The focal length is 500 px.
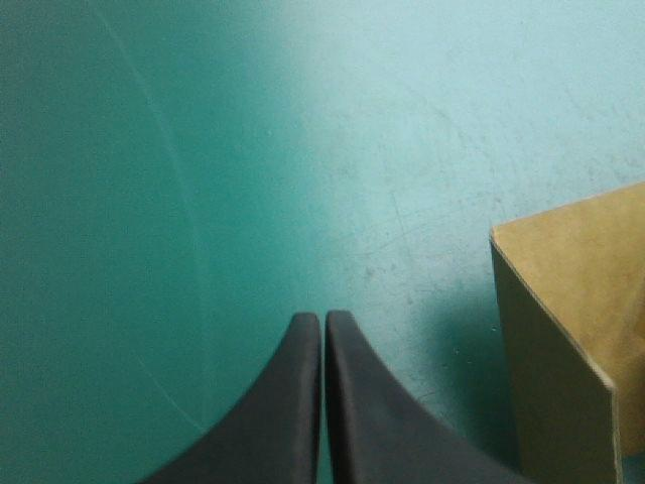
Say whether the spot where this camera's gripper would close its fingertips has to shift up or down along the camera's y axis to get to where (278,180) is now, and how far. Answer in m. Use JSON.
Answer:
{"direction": "up", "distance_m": 0.057}

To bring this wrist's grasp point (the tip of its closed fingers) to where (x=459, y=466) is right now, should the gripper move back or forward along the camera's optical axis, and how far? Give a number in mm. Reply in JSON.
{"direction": "back", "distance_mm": 60}

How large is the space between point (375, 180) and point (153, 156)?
159 mm

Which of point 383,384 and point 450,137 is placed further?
point 450,137

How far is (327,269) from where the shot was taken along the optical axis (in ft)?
1.097

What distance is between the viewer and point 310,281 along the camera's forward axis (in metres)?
0.332

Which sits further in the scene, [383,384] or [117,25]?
[117,25]

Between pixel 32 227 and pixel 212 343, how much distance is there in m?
0.149

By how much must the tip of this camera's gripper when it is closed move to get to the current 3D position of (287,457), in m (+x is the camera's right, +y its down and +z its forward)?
(-0.005, -0.001, -0.057)

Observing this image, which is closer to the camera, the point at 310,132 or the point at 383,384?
the point at 383,384

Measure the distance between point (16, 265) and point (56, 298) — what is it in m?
0.037

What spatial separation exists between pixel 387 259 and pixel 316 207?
0.197 feet

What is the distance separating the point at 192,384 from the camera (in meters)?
0.316

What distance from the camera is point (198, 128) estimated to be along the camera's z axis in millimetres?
363

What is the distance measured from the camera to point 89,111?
1.207 feet

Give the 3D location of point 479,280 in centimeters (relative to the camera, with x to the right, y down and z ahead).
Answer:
(10.6, 4.2, 33.1)

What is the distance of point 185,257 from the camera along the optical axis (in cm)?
33.8

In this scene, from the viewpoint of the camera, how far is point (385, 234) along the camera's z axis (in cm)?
34.0

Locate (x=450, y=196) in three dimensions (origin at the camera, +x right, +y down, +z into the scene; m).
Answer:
(0.092, -0.014, 0.345)

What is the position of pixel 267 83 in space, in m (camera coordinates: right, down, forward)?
(-0.038, -0.100, 0.372)

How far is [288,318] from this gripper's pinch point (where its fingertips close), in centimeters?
21.0

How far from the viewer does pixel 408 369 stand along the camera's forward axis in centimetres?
31.7

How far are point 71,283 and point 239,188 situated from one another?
5.03 inches

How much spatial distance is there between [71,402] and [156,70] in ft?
0.776

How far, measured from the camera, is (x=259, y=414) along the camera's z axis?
0.075 meters
